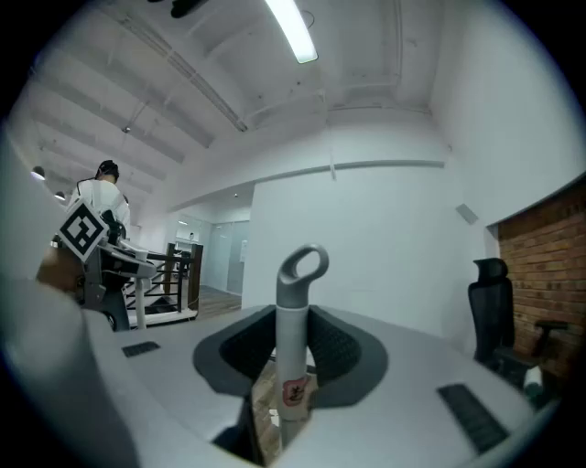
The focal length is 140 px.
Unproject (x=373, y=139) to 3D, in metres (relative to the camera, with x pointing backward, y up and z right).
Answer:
(-1.196, 1.032, 0.859)

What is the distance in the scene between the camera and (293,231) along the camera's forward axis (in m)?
1.377

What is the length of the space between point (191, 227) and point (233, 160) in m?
3.288

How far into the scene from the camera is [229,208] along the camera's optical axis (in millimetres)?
4422

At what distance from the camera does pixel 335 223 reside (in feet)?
4.047

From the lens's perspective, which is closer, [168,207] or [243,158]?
[243,158]

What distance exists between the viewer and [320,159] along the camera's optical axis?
1376 millimetres

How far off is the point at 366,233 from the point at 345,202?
0.349 meters

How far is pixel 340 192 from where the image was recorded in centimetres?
127.6

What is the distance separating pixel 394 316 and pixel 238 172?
8.065 feet

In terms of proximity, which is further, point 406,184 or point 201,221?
point 201,221

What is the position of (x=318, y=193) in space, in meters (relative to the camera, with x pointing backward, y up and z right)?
(-1.361, 0.422, 0.251)

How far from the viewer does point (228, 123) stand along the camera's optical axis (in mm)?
2029

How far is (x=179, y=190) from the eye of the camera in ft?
8.554

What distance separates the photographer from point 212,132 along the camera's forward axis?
7.292 feet

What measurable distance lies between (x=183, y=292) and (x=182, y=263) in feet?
6.215

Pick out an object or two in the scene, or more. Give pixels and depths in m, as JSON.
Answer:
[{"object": "broom handle", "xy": [291, 344], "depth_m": 0.098}]

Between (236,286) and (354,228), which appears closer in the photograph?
(354,228)
